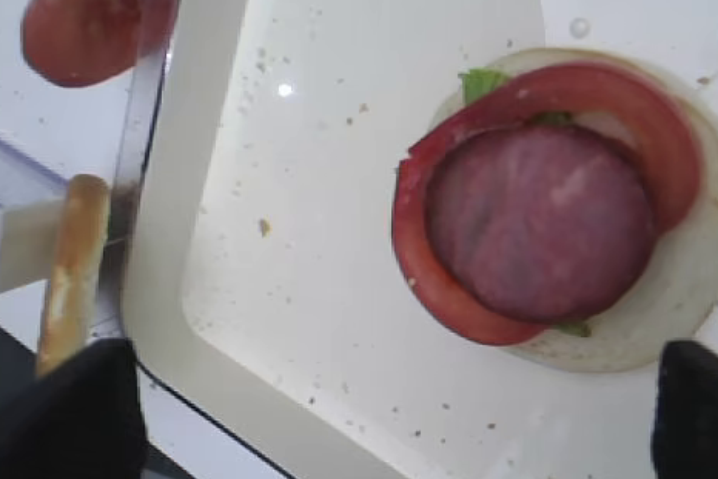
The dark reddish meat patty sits 20 cm from the camera.
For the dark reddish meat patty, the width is 6 cm.
